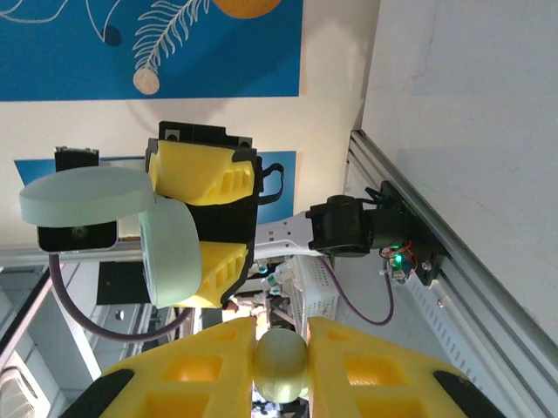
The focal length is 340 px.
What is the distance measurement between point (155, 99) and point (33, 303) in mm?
2962

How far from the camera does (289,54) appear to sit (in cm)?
67.7

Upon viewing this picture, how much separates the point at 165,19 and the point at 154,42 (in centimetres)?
4.5

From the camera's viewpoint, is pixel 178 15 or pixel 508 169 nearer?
pixel 508 169

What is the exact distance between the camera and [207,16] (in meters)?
0.63

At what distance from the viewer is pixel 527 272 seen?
0.31 metres

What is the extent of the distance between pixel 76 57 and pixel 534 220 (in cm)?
75.5

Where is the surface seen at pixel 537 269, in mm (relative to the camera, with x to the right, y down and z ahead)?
(230, 53, 299)

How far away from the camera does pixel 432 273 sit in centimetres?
45.8

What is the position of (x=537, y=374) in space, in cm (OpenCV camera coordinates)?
(23.3, 14.9, 30.5)

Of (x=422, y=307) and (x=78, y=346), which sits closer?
(x=422, y=307)

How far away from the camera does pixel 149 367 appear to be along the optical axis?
6.3 cm

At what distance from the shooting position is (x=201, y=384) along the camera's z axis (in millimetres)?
59

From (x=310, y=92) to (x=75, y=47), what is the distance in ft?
1.50

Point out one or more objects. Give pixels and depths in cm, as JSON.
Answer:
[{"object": "tiny pale-mint plastic earbud", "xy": [281, 366], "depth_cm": 8.2}]

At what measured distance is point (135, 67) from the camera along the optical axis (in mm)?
659

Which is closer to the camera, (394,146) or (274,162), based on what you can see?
(394,146)

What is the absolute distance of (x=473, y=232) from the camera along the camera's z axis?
38.2cm
